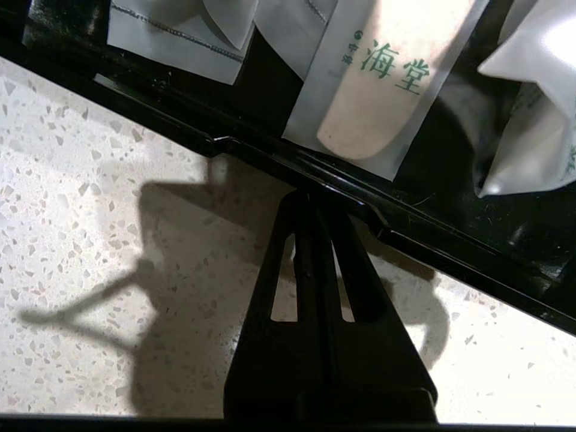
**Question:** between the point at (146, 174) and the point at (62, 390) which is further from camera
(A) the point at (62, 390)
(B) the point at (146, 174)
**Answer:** (A)

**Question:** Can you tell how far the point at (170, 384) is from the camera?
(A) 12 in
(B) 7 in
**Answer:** (B)

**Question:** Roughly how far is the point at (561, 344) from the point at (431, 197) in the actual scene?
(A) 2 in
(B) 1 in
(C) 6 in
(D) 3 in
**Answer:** (D)

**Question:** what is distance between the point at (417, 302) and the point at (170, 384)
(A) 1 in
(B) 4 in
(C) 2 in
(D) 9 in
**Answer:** (B)

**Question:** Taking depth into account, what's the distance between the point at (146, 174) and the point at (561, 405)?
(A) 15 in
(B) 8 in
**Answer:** (B)

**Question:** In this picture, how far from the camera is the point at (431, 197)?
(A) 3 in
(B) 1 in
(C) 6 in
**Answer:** (C)

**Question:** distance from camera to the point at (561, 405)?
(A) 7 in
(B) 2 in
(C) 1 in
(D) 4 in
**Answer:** (A)

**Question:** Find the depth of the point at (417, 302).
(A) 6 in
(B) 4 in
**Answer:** (A)

